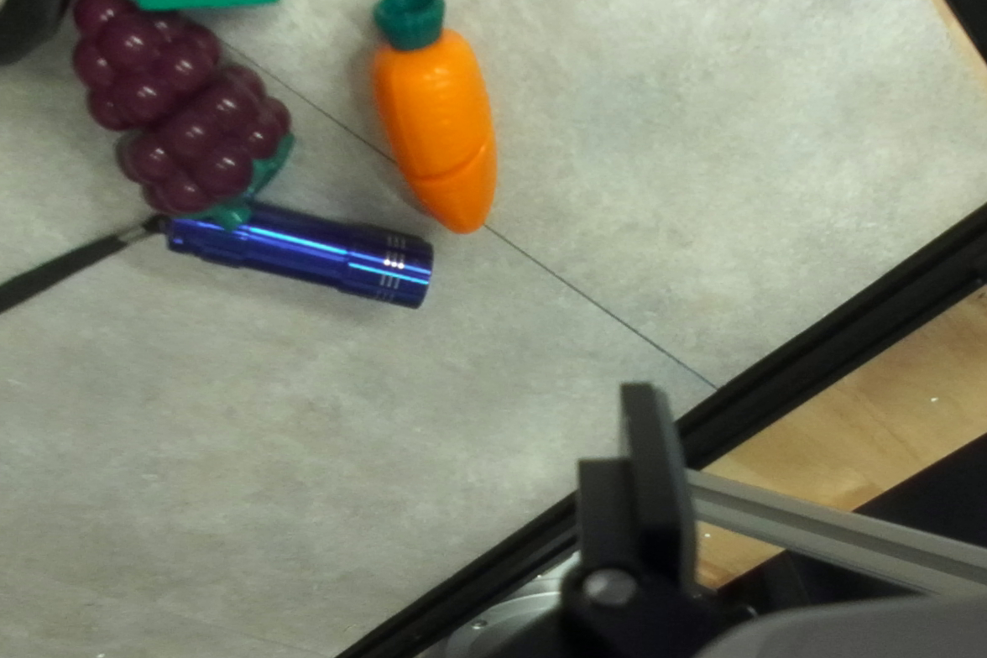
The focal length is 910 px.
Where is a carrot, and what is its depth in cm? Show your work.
Location: (431, 97)
Edges: (384, 127), (486, 93)
Size in pixels = √((486 - 384)² + (127 - 93)²) = 108 px
Real size ≈ 3.2 cm
Distance = focal length · real size / size in pixels = 910 · 3.2 / 108 = 27.0 cm
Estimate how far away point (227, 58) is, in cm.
27.8
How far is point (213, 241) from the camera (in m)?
0.300
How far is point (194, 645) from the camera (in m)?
0.521
